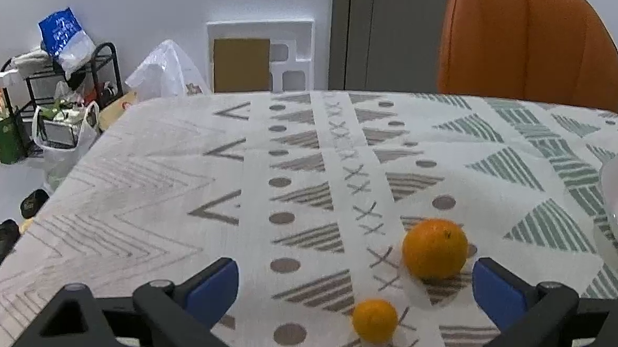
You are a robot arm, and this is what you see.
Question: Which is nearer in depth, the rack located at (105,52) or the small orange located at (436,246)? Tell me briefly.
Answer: The small orange, it seems.

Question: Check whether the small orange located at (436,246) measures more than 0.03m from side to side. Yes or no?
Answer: Yes

